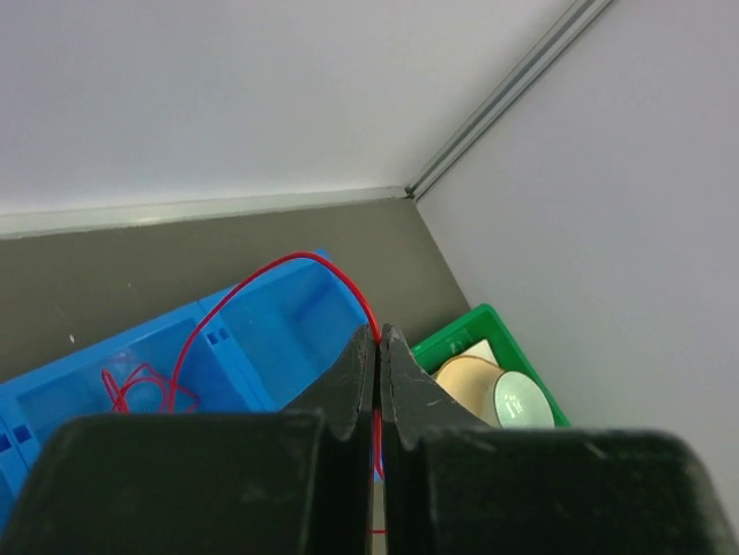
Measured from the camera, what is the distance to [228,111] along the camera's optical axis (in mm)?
477

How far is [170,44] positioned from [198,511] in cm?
44.0

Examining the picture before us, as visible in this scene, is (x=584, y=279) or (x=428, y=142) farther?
(x=428, y=142)

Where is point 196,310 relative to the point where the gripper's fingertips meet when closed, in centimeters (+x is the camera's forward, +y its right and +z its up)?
(24.3, -15.6, -0.9)

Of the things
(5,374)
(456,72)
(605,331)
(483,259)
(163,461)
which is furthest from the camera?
(483,259)

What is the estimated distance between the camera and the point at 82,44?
0.35 m

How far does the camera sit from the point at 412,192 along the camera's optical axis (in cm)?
84.2

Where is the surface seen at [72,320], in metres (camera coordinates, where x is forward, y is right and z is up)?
(0.439, -0.298, -0.042)

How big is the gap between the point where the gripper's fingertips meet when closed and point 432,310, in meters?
0.56

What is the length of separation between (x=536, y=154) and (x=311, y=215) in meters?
0.35

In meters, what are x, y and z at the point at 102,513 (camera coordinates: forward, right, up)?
(0.030, -0.018, -0.016)

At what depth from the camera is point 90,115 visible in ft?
1.33

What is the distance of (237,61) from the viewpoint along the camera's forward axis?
42.6cm

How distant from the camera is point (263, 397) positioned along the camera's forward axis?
0.39 m

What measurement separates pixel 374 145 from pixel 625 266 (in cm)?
38.9

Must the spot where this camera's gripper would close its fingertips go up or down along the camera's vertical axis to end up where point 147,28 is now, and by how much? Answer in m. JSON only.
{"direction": "up", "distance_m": 0.220}

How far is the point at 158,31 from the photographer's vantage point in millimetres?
365

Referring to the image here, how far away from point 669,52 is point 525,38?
0.17 m

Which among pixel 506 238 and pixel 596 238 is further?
pixel 506 238

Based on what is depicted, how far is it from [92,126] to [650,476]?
50.3 centimetres

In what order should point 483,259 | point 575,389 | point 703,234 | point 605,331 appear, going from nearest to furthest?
point 703,234 → point 605,331 → point 575,389 → point 483,259

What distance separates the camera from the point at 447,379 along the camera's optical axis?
1.989 ft

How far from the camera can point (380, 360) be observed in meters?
0.11

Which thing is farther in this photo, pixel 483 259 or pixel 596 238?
pixel 483 259

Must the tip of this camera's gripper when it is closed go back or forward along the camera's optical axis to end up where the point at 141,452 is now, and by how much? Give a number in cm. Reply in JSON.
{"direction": "back", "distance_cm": 11.7}

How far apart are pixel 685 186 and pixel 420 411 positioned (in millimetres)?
601

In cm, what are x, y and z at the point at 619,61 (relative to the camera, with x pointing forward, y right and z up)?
(56.4, 30.9, 27.3)
